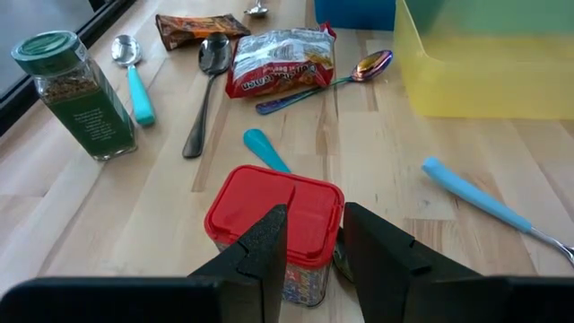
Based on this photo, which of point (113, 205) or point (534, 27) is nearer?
point (113, 205)

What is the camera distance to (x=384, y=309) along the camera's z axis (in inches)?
2.80

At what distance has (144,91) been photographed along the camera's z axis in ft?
1.100

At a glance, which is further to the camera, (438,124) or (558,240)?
(438,124)

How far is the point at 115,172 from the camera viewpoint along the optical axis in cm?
27.0

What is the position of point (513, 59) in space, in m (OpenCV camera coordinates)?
(0.284, -0.133, 0.365)

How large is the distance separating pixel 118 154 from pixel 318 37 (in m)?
0.251

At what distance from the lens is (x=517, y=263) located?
202 mm

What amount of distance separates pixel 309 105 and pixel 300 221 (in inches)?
8.01

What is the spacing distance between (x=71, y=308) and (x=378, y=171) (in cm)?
24.7

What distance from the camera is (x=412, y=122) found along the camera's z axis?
29.7cm

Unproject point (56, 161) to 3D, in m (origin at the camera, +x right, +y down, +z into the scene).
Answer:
(-0.230, -0.002, 0.282)

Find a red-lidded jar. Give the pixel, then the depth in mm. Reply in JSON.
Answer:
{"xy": [256, 196], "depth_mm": 150}

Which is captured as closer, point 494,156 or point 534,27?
point 494,156

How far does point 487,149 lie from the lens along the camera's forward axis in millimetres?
270

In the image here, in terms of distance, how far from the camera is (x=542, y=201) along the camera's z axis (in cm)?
23.3

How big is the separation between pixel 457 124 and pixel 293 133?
0.547ft

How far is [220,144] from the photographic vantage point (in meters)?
0.289
